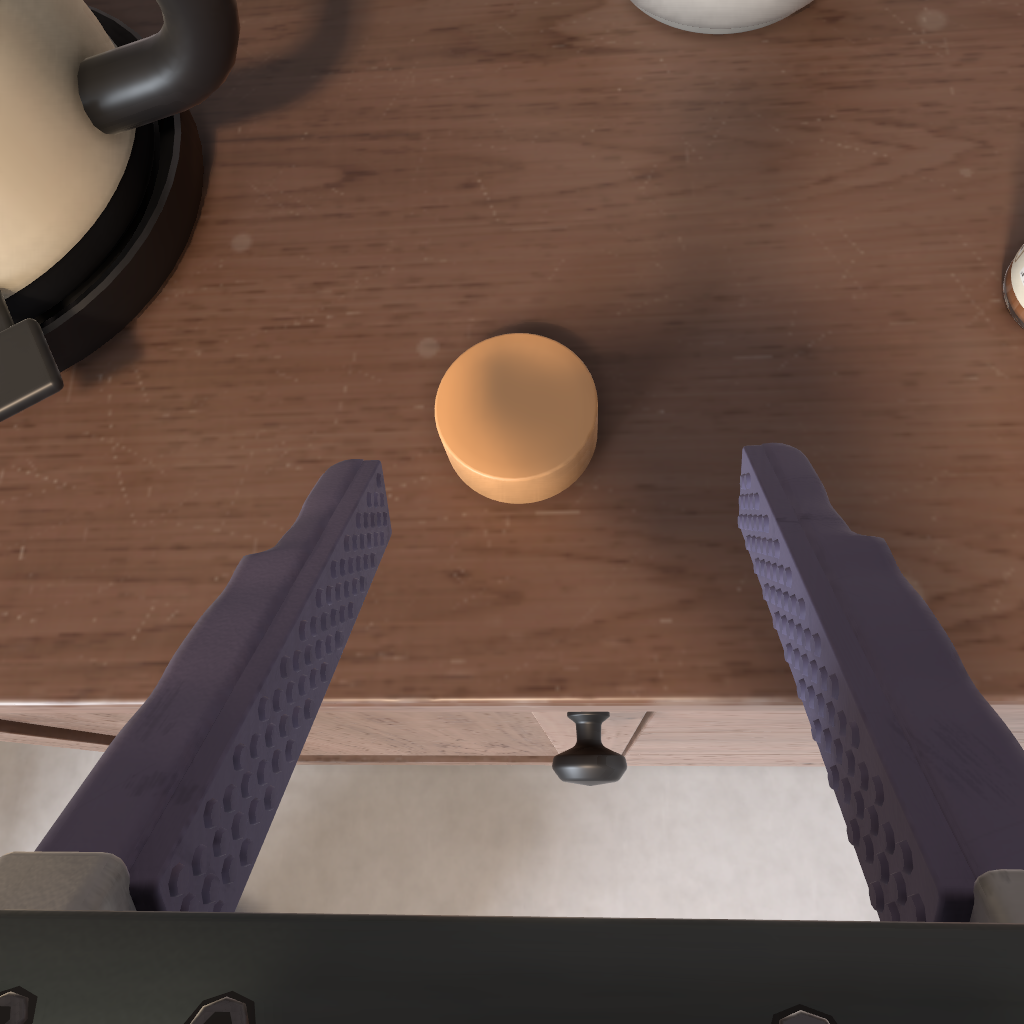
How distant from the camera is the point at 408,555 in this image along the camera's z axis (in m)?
0.285

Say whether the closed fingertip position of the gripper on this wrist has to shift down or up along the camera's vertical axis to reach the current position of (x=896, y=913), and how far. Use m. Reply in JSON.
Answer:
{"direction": "down", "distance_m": 0.043}

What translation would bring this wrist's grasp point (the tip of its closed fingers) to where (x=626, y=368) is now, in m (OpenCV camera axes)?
(0.031, -0.046, 0.132)

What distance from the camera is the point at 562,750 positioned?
686mm

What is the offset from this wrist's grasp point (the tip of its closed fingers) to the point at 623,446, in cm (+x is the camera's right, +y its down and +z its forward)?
(2.9, -1.8, 12.3)

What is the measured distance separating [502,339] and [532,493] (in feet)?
0.172

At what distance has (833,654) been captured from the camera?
0.337 feet

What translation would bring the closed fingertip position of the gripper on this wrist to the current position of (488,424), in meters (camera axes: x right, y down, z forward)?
(-0.017, -0.024, 0.106)

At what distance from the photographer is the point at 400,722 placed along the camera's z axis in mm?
547

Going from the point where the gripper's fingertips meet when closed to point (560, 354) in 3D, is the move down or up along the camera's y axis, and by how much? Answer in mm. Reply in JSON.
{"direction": "up", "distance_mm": 47}

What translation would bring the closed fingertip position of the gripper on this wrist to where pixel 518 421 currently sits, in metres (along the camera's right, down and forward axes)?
(-0.007, -0.025, 0.105)

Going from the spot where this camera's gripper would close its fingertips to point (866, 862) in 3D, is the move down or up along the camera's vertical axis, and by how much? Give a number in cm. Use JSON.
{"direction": "down", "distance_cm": 4.1}

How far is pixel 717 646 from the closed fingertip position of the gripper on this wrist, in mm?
121

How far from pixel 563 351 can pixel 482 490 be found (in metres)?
0.053

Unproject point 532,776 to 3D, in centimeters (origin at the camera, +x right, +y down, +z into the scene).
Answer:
(2.5, 31.8, 102.4)

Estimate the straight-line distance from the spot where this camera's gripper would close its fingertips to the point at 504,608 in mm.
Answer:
114

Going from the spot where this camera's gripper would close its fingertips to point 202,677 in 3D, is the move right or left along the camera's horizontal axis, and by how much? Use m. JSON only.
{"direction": "left", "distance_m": 0.048}

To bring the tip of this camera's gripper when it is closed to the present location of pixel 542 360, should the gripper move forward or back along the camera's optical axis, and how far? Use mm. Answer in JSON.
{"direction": "forward", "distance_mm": 111}

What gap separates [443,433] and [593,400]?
0.049 meters

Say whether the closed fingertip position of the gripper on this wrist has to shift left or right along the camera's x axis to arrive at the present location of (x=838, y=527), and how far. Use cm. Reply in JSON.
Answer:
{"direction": "right", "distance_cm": 4.0}
